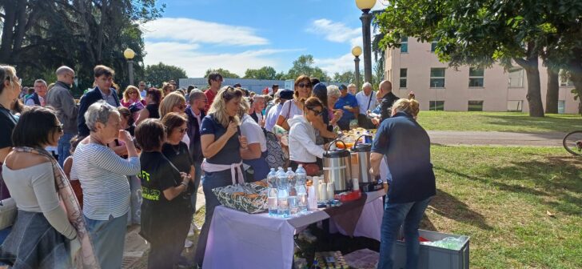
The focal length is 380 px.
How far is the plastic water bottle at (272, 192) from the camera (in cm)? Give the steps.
Edges: (270, 169), (273, 216)
True size: about 35.9 cm
Apparent size = sqrt((273 - 270)^2 + (216 - 169)^2) = 47 px
Depth = focal length * true size / apparent size = 380 * 35.9 / 47 = 290.3 cm
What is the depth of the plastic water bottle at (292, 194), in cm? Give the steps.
Edges: (289, 167), (294, 215)
True size: about 37.3 cm
Apparent size = sqrt((294 - 289)^2 + (215 - 167)^2) = 48 px
Depth = focal length * true size / apparent size = 380 * 37.3 / 48 = 295.3 cm
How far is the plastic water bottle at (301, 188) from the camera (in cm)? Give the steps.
Edges: (300, 164), (302, 213)
True size: about 38.5 cm
Apparent size = sqrt((302 - 300)^2 + (213 - 164)^2) = 49 px
Depth = focal length * true size / apparent size = 380 * 38.5 / 49 = 298.6 cm
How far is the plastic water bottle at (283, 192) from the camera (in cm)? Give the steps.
Edges: (281, 167), (284, 217)
True size: about 37.6 cm
Apparent size = sqrt((284 - 281)^2 + (217 - 167)^2) = 50 px
Depth = focal length * true size / apparent size = 380 * 37.6 / 50 = 285.8 cm
